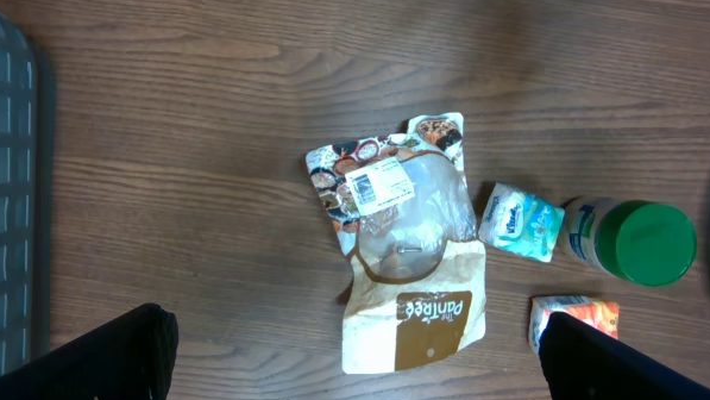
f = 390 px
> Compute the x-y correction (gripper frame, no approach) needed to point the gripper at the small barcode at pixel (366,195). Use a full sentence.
The alignment correction needed for the small barcode at pixel (366,195) in the end effector's frame is 0.009 m to the right and 0.070 m down.
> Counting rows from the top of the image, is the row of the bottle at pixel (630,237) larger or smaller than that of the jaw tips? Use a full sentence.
The row number is smaller for the bottle at pixel (630,237).
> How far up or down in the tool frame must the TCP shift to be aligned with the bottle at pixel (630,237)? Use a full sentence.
In the tool frame, the vertical correction needed to align with the bottle at pixel (630,237) is 0.089 m down.
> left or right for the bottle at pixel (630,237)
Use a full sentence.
Relative to the gripper, the bottle at pixel (630,237) is on the right.
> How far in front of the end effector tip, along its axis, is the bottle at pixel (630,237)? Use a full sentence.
Counting only the direction the gripper points, the bottle at pixel (630,237) is ahead of the jaw tips by 0.178 m.
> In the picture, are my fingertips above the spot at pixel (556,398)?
Yes.
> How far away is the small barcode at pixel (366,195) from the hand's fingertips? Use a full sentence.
Measured at the fingertips, my distance to the small barcode at pixel (366,195) is 0.222 m.
